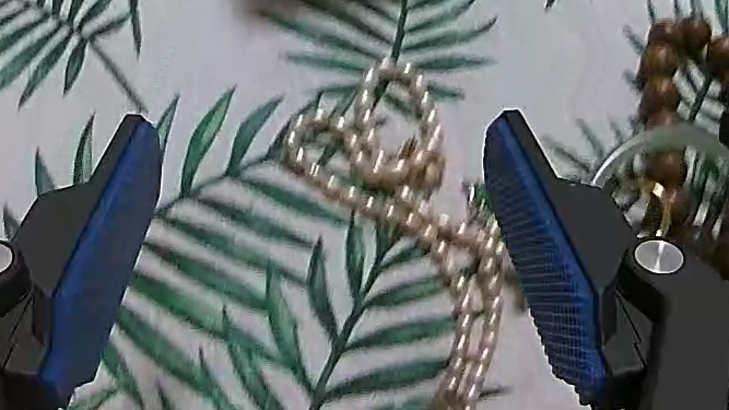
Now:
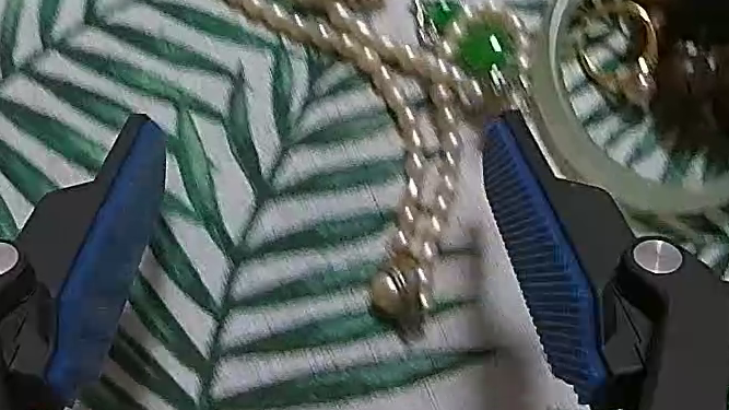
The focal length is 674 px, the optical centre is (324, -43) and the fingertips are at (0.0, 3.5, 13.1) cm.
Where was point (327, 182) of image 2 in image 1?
[392, 336]
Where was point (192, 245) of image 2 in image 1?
[279, 386]
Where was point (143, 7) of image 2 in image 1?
[234, 183]
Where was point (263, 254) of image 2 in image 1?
[339, 394]
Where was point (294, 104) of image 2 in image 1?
[365, 271]
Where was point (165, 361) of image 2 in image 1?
out of view
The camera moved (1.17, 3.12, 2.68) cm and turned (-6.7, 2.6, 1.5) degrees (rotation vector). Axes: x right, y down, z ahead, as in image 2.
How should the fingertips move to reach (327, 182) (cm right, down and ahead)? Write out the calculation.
Same point in image 1: (392, 336)
Lens distortion: too large to triangulate
Depth by eye ≈ 13.8 cm
Right of the camera ≈ 0.1 cm
Down from the camera ≈ 4.8 cm
From the fingertips = (right, down, depth) - fingertips = (0.1, 4.8, 13.8) - (0.0, 3.5, 13.1) = (0.1, 1.3, 0.7) cm
Would the fingertips close on that exact spot? maybe
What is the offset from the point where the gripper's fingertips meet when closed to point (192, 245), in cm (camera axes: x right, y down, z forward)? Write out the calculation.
Same point in image 1: (279, 386)
Lens distortion: significant, but it mostly cancels in the depth
With the camera's turn undone = (279, 386) rotated by (6.7, -2.6, -1.5) degrees = (262, 285)
Disparity in x = 262 - 192 = 70 px
Pixels from centre = 262 - 324 = -62 px
Depth = (focal length * move right - pixels from centre * move ahead) / disparity = (674 * 1.17 - (-62) * 2.68) / 70 = (788.58 - (-166.16)) / 70 = 954.74 / 70 = 13.6 cm
Right of the camera ≈ -2.9 cm
Down from the camera ≈ 6.3 cm
From the fingertips = (right, down, depth) - fingertips = (-2.9, 6.3, 13.6) - (0.0, 3.5, 13.1) = (-2.9, 2.8, 0.5) cm
Would the fingertips close on that exact spot? no
